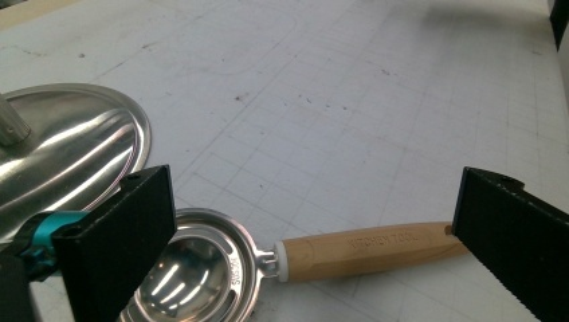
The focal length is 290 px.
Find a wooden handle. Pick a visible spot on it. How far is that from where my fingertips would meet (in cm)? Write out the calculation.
Where the fingertips would meet: at (309, 180), depth ≈ 11.4 cm
Wooden handle: at (373, 250), depth ≈ 14.9 cm
Forward = object depth − fingertip depth = 14.9 − 11.4 = 3.5 cm
Right of the fingertips ≈ 3.6 cm
Down from the fingertips ≈ 3.8 cm
Straight-line distance = √(forward² + right² + down²) = √(3.5² + 3.6² + 3.8²) = 6.3 cm
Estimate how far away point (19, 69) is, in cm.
24.2
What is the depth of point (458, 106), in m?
0.26
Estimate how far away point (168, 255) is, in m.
0.15
